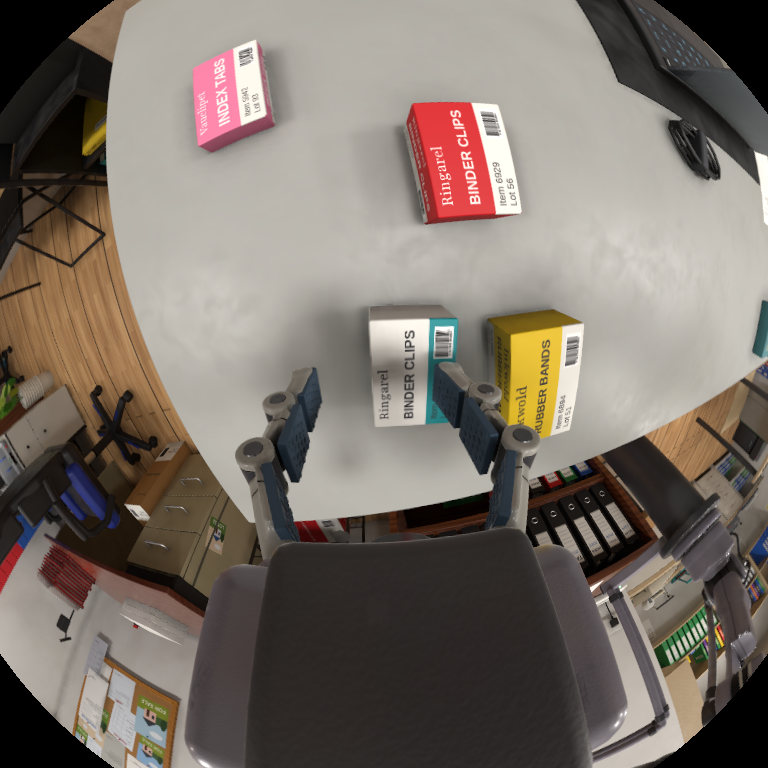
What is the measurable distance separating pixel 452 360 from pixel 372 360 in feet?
0.15

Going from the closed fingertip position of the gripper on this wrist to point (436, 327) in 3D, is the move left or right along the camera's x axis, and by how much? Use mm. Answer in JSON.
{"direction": "right", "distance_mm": 29}

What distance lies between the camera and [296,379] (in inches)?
5.27

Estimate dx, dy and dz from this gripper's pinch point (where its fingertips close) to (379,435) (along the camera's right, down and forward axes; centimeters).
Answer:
(-0.3, 3.7, 9.3)

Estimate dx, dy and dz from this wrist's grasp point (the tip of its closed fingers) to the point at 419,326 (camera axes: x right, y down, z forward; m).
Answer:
(0.020, -0.037, 0.011)

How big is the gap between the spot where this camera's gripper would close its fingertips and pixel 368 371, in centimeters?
6.8

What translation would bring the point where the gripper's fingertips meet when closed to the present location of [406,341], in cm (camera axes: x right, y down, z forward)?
(1.3, -2.9, 1.5)

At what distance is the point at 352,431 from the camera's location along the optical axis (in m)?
0.23

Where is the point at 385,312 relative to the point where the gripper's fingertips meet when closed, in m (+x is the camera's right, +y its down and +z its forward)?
(0.001, -0.048, 0.025)

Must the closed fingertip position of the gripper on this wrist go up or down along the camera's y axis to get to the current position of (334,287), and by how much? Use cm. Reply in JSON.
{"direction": "up", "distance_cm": 6.9}

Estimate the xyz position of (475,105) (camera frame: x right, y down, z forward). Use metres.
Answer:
(0.049, -0.149, 0.093)

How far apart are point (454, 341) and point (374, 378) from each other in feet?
0.17

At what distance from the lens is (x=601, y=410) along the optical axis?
0.776 feet

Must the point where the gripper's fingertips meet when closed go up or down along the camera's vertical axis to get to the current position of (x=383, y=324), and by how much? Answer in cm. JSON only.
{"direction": "up", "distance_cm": 3.8}

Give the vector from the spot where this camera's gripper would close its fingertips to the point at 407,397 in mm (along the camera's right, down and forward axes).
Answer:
(15, 2, 31)

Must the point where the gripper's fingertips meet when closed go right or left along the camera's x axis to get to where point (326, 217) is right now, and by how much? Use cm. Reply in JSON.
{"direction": "left", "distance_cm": 3.6}

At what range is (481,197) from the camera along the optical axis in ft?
0.39

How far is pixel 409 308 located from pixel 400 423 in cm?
7.3

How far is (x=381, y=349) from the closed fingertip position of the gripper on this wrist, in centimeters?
3.0

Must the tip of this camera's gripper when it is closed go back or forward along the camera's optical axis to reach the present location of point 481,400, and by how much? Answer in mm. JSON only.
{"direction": "back", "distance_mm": 26}
